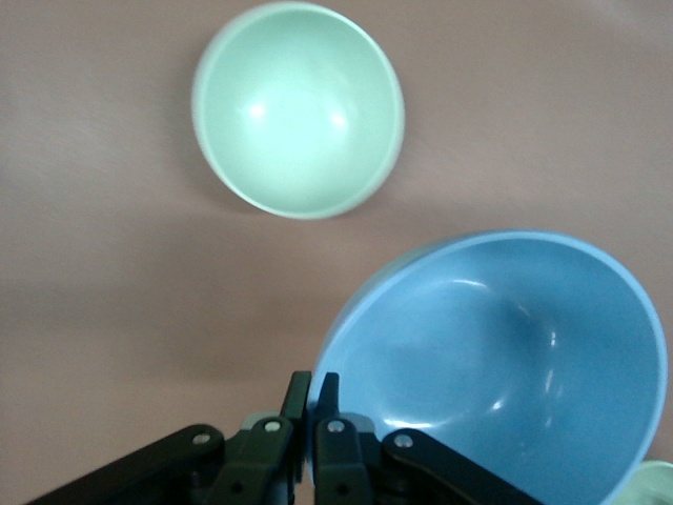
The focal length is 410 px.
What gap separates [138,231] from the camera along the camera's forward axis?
31.1cm

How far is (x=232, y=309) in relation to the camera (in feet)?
1.101

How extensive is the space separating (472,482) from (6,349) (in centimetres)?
35.5

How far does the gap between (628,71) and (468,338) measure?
0.337 metres

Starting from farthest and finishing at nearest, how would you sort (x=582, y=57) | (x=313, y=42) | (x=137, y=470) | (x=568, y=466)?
(x=582, y=57) → (x=313, y=42) → (x=568, y=466) → (x=137, y=470)

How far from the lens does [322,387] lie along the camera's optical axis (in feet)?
0.476

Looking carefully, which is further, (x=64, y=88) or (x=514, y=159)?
(x=514, y=159)

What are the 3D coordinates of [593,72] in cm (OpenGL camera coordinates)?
(22.7, 16.6, -36.2)

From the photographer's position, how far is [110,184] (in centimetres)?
30.1

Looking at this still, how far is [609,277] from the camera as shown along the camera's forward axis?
149 mm

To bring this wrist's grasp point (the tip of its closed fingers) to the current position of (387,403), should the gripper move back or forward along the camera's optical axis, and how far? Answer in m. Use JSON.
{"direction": "forward", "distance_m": 0.033}

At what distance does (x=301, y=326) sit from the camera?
1.149 ft

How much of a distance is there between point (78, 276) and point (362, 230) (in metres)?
0.224

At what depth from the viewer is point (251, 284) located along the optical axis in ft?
1.100

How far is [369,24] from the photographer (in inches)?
12.48

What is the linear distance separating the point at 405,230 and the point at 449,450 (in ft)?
0.849

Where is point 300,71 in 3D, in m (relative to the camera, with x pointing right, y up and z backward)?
(-0.029, 0.138, -0.300)

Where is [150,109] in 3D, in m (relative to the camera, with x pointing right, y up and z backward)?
(-0.139, 0.108, -0.298)

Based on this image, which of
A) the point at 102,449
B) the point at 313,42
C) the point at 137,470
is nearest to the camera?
the point at 137,470

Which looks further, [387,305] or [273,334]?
[273,334]

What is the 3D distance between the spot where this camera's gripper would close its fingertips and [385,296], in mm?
56

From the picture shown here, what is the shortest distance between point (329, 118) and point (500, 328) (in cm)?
20.3

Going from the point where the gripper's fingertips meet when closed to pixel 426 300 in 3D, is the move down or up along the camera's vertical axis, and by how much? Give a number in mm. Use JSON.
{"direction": "up", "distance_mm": 43}

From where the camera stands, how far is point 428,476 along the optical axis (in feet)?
0.317

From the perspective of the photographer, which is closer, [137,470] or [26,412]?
[137,470]

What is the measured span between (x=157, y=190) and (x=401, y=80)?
21.1cm

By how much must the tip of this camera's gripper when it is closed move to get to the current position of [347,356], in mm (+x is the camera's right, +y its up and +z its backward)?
(14, 18, -19)
